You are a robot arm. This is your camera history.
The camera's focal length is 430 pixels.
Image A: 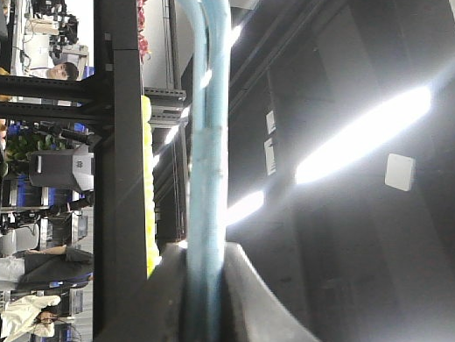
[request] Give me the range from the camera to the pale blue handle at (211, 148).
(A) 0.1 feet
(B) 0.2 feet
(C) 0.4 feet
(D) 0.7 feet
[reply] C
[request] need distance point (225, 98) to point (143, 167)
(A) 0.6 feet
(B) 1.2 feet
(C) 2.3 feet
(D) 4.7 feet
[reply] D
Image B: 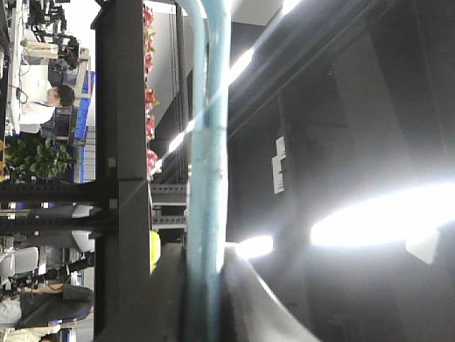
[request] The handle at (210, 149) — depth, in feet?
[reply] 0.4 feet
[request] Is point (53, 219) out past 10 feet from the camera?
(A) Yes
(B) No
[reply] B
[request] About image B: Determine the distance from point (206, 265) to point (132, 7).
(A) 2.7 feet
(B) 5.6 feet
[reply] B
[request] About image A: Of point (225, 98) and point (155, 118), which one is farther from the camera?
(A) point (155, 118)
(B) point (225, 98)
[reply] A
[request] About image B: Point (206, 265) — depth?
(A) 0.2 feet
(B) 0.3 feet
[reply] B
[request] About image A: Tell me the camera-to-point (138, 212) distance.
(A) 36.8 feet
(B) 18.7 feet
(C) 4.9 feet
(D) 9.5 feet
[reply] C
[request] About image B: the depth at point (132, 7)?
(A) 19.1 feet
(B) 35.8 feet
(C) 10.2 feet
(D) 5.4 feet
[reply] D
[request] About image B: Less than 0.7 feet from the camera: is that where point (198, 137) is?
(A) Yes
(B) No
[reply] A
